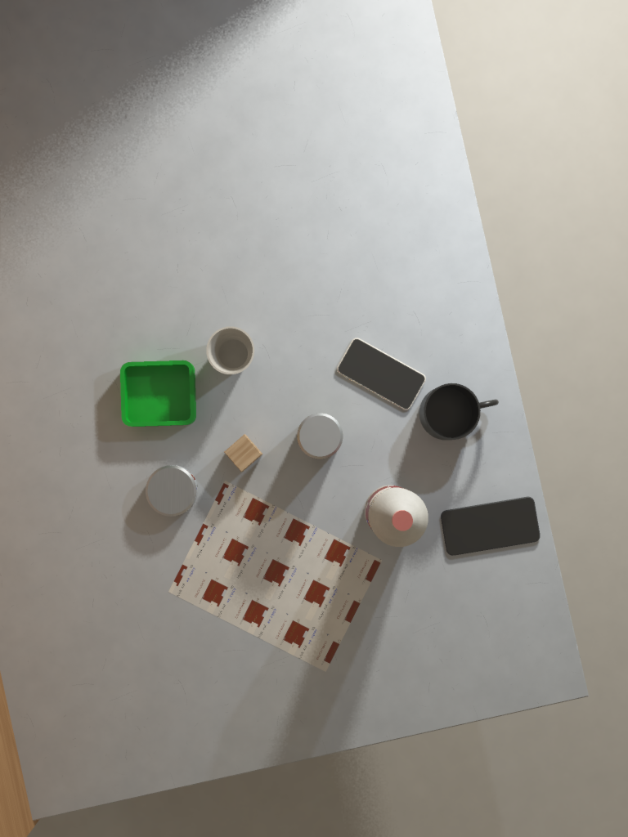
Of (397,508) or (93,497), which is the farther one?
(93,497)

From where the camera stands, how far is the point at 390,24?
7.586ft

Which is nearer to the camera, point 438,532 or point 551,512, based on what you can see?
point 438,532

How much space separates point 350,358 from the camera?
2291 mm

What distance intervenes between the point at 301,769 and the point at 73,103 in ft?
4.838

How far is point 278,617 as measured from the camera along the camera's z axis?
228.8 centimetres

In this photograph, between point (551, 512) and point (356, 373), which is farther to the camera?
point (551, 512)

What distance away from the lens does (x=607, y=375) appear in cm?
293.7

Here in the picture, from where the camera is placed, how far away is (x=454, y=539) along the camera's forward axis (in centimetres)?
228.4

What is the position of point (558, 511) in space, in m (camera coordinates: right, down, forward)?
(0.528, 0.200, 2.930)

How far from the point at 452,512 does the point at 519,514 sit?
0.370ft

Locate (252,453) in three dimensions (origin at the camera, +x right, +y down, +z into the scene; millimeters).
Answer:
(-102, 57, 2247)

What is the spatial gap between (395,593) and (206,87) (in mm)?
916

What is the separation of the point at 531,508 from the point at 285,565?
1.393ft

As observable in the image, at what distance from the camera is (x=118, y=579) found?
7.513ft

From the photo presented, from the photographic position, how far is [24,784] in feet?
7.486

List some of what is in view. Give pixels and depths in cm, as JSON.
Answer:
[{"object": "cup", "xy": [230, 350], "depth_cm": 229.5}, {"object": "mug", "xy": [451, 411], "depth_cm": 229.3}]

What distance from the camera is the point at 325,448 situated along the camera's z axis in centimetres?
218.5
